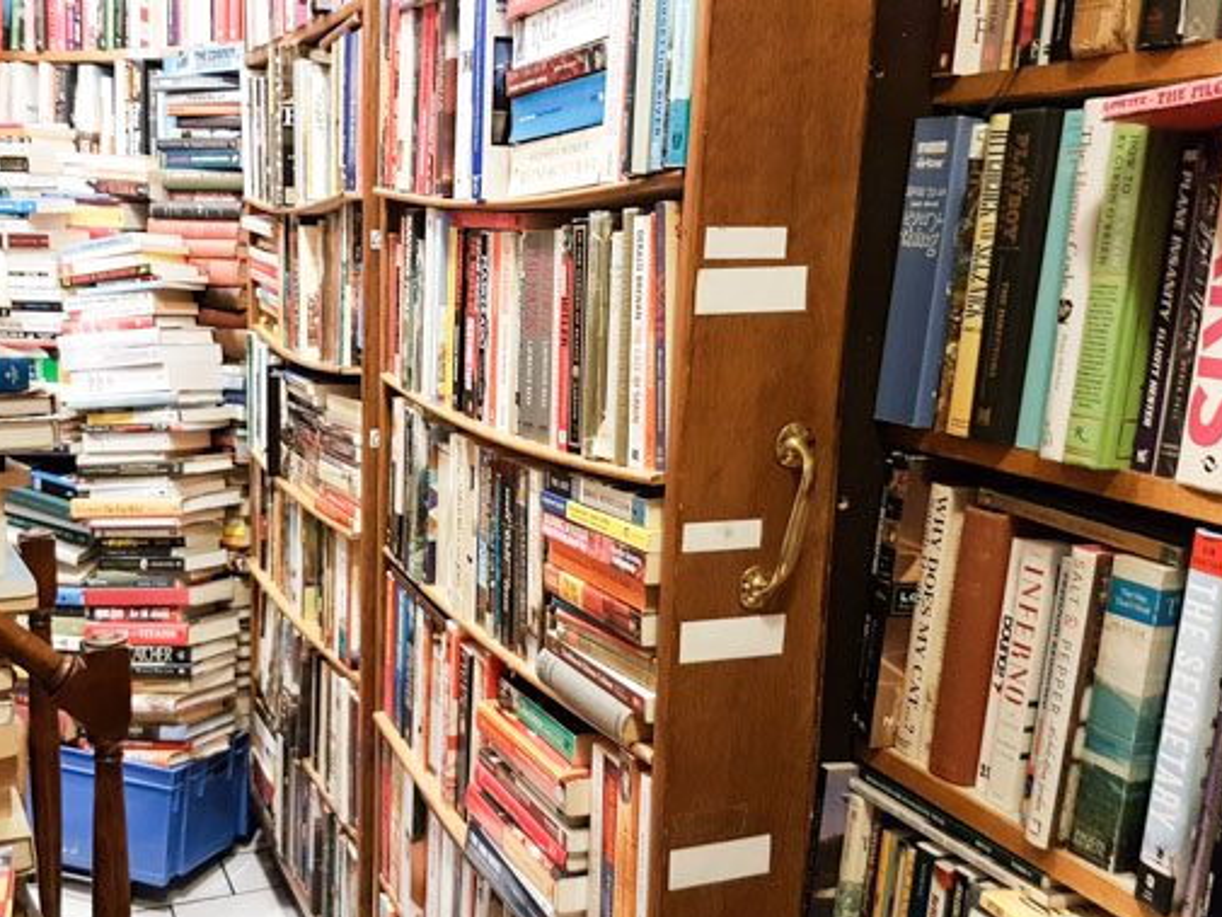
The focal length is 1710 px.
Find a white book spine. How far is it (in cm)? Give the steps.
Pixel: (1078, 277)
Endpoints: (1051, 458), (1102, 100)
Span in the image = sqrt((1102 - 1051)^2 + (458 - 100)^2) = 362 px
Physical span ≈ 24.2 cm
Distance = focal length * physical span / span in the image = 1710 * 24.2 / 362 = 114.3 cm
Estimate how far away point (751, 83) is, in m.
1.272
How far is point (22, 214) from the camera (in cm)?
300.2
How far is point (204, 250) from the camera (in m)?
2.943
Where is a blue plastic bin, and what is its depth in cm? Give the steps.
Pixel: (163, 814)
Endpoints: (64, 826), (248, 802)
Span in the image = sqrt((248 - 64)^2 + (826 - 802)^2) = 186 px
Physical span ≈ 30.8 cm
Distance = focal length * physical span / span in the image = 1710 * 30.8 / 186 = 283.2 cm
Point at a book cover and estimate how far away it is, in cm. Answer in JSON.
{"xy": [1189, 714], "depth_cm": 107.5}
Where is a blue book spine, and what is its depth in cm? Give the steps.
Pixel: (1051, 286)
Endpoints: (1027, 448), (1075, 110)
Span in the image = sqrt((1075 - 1027)^2 + (448 - 110)^2) = 341 px
Physical span ≈ 23.5 cm
Distance = focal length * physical span / span in the image = 1710 * 23.5 / 341 = 117.8 cm
